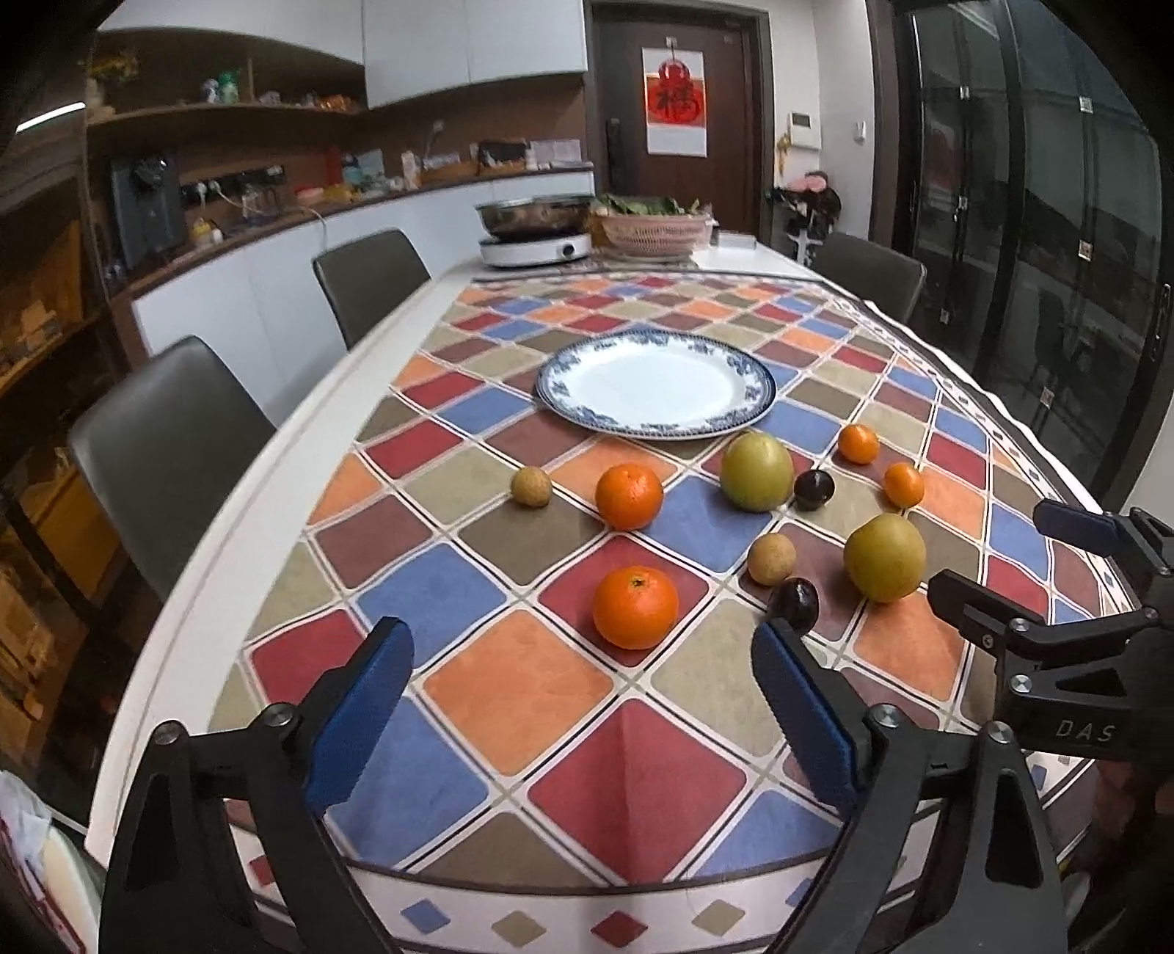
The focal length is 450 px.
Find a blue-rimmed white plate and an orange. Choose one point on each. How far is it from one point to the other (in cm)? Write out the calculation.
Blue-rimmed white plate: pixel (637, 382), depth ≈ 40.9 cm
Orange: pixel (633, 610), depth ≈ 19.3 cm
Gap across the image ≈ 16.0 cm
Depth gap = 40.9 − 19.3 = 21.6 cm
Distance = √(gap across the image² + depth gap²) = √(16.0² + 21.6²) = 26.9 cm
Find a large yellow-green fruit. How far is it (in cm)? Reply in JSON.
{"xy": [886, 551], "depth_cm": 19.3}
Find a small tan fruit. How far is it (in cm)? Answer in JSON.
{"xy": [772, 555], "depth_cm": 21.9}
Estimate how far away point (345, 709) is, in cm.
7.2
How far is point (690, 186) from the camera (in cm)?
199.2
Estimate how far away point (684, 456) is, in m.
0.32
